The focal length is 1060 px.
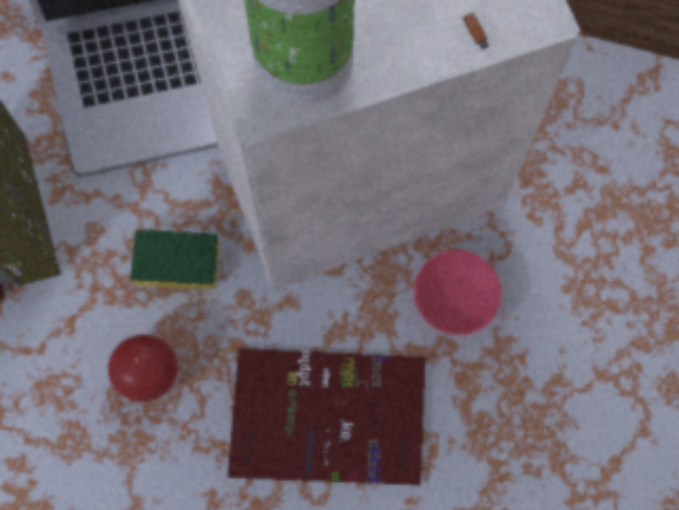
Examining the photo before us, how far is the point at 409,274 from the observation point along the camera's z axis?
139.0 cm

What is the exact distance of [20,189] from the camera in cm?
128.9

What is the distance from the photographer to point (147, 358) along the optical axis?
128.1 centimetres

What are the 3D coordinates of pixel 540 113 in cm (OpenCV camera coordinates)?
(21.7, -15.3, 113.3)

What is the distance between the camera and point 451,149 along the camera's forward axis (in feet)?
3.730

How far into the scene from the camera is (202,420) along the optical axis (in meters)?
1.334

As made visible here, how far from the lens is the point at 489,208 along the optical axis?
1402 millimetres

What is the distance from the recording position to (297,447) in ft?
4.310

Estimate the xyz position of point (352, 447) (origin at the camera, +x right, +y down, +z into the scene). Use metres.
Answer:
(0.016, 0.240, 1.313)

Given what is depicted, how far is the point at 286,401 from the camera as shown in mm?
1331

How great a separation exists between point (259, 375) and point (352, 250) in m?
0.195

